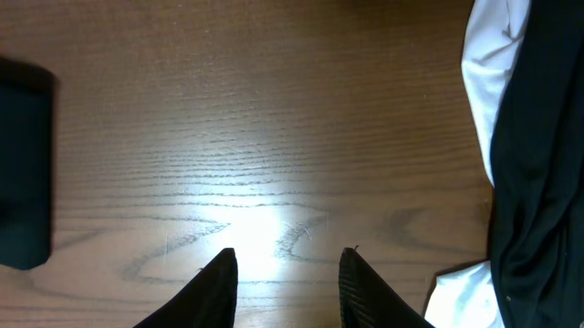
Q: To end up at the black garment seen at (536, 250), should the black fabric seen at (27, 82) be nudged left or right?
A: right
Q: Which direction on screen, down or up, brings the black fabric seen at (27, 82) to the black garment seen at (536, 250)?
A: down
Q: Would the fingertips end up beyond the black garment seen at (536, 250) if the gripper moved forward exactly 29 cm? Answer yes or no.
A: Yes.
